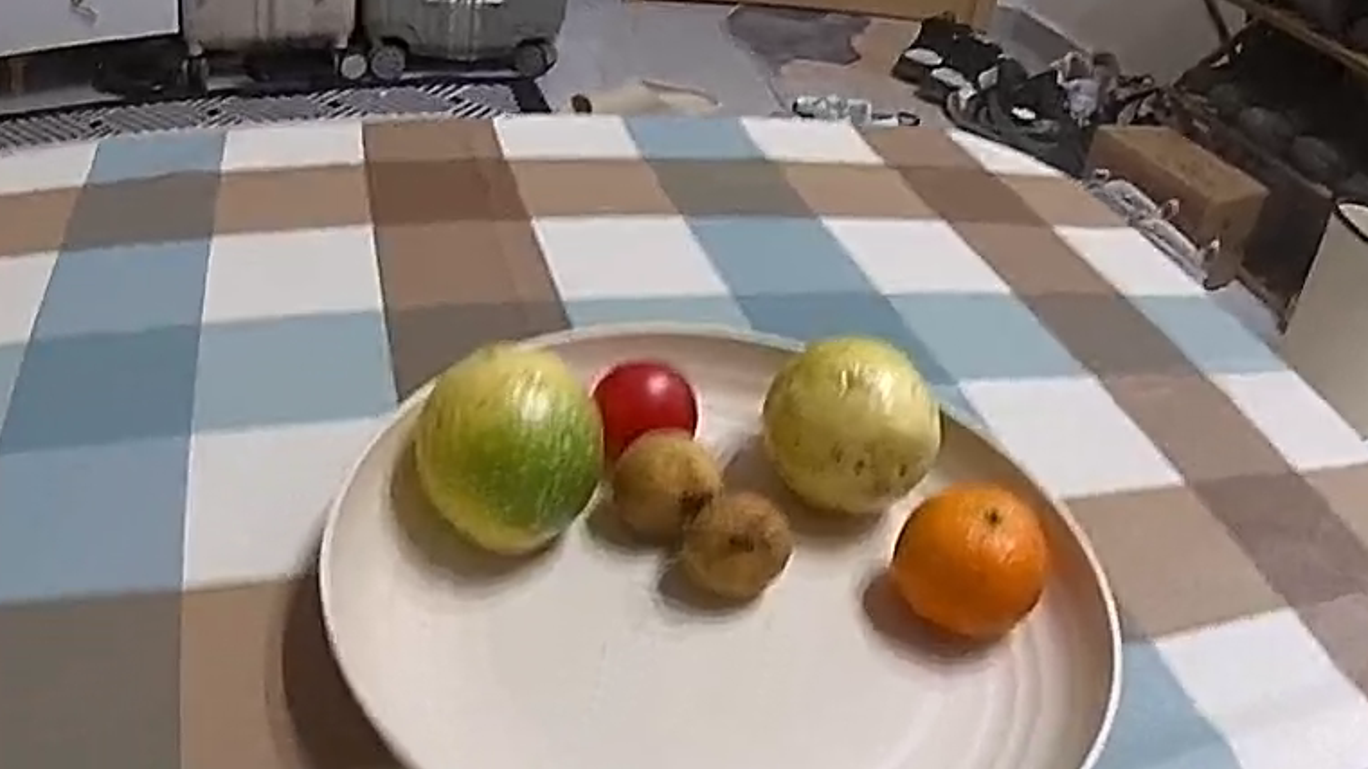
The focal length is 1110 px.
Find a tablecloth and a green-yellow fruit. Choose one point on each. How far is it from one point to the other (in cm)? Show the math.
Tablecloth: at (69, 546), depth ≈ 26.4 cm
Green-yellow fruit: at (510, 447), depth ≈ 26.0 cm
Offset in the image plane ≈ 12.9 cm
Depth offset = 26.4 − 26.0 = 0.4 cm
Straight-line distance = √(offset in the image plane² + depth offset²) = √(12.9² + 0.4²) = 12.9 cm
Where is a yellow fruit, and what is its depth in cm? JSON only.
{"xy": [852, 429], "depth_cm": 29.0}
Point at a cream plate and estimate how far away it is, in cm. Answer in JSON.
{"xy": [735, 762], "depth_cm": 24.9}
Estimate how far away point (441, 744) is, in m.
0.23
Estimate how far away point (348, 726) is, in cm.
24.1
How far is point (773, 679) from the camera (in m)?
0.27
